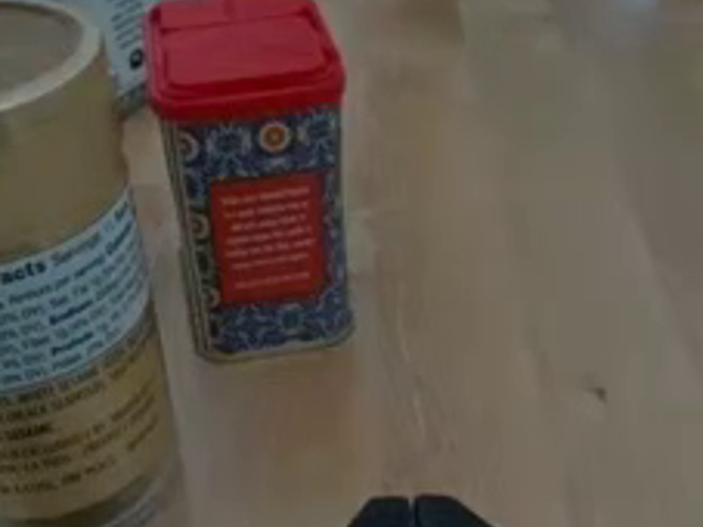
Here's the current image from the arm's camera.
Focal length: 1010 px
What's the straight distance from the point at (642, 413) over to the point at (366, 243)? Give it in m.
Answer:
About 0.109 metres
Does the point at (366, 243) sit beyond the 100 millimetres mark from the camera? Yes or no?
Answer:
Yes
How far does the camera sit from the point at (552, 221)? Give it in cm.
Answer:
About 34.0 centimetres
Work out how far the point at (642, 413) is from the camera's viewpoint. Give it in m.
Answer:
About 0.264 metres
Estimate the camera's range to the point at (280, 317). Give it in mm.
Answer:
About 280 millimetres
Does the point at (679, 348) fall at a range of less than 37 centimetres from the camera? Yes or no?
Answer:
Yes
